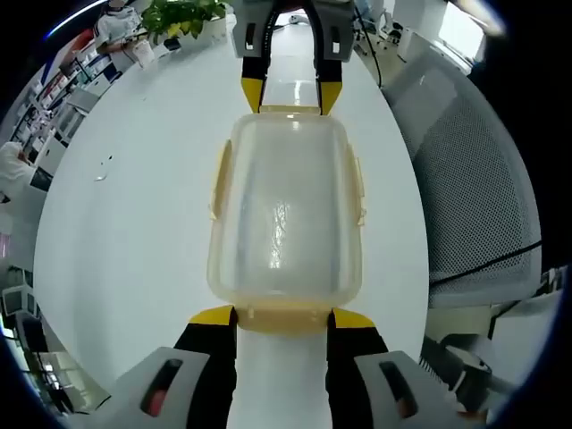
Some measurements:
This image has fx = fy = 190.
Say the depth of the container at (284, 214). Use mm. 169
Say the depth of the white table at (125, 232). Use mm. 218
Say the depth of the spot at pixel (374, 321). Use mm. 177
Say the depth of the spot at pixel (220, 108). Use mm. 283
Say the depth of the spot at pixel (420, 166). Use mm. 257
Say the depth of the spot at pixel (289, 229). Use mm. 167
